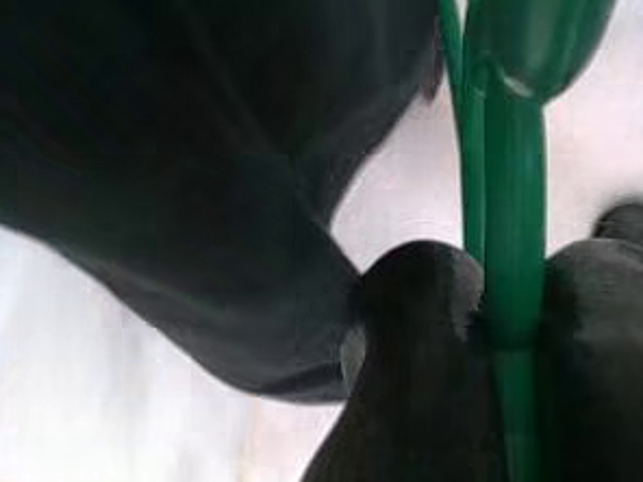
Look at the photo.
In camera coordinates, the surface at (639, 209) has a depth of 56.7 centimeters.
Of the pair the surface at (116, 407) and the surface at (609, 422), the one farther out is the surface at (116, 407).
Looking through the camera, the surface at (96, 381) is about 70.4 centimeters away.
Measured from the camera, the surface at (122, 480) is 70.2 centimeters away.
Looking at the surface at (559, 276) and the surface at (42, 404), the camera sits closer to the surface at (559, 276).
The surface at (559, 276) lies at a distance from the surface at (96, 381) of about 65.9 centimeters.
